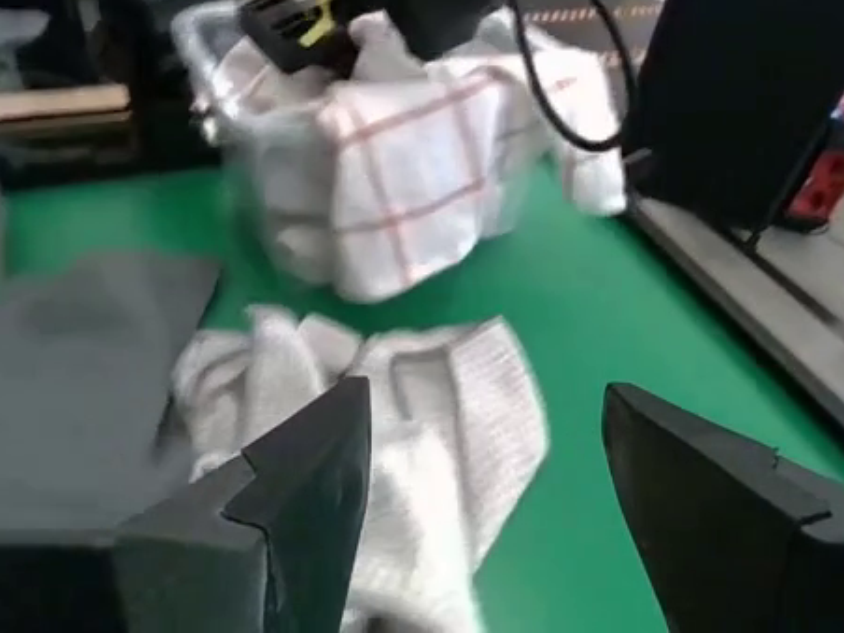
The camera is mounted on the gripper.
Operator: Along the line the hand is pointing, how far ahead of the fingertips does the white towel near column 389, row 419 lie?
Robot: Approx. 20 cm.
